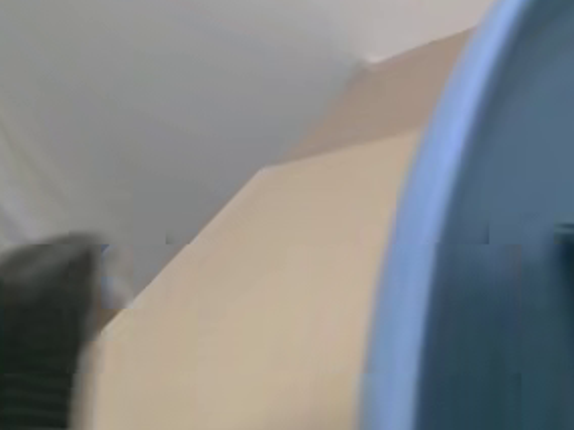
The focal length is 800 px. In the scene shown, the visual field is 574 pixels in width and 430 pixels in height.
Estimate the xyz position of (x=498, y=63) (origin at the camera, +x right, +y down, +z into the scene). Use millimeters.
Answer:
(22, -16, 83)

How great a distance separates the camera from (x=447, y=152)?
77 mm

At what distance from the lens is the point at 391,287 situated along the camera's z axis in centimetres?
7.2

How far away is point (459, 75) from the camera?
0.083 meters

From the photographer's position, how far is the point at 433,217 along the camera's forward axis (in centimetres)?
7.3

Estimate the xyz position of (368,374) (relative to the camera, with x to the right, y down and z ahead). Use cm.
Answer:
(0.7, 1.4, 6.9)

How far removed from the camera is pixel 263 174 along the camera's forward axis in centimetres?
82.6

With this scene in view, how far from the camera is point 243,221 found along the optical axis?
29.62 inches

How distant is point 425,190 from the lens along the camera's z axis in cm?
7.6

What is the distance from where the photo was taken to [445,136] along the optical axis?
3.10 inches

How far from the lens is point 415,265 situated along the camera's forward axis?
0.071 metres

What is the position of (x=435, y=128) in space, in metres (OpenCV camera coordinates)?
(0.015, -0.009, 0.081)
